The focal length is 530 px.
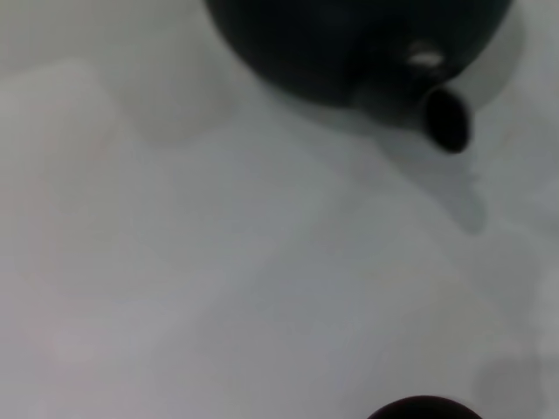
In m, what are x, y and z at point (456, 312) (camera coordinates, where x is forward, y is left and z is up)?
(0.203, -0.065, -0.039)

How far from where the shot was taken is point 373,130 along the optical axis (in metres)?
0.23

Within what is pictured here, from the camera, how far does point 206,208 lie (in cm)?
21.8

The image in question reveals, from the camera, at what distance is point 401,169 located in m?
0.22

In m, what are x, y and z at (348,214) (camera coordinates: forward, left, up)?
(0.217, -0.026, -0.001)

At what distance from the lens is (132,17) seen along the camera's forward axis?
0.25 metres

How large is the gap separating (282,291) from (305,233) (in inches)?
0.99

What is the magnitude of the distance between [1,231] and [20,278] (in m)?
0.02

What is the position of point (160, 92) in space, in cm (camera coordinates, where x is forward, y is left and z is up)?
(23.6, 5.6, 5.3)

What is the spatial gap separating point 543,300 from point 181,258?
5.56 inches

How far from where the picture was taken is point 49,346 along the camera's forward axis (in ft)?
0.66

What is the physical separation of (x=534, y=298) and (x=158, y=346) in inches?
5.67

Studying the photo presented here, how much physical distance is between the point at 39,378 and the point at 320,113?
0.15 metres

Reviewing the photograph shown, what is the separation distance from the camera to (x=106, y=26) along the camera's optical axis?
0.812 feet

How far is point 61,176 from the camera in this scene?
223mm

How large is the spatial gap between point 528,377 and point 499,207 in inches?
2.60

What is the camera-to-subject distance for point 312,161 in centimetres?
22.5

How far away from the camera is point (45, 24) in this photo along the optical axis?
0.25m
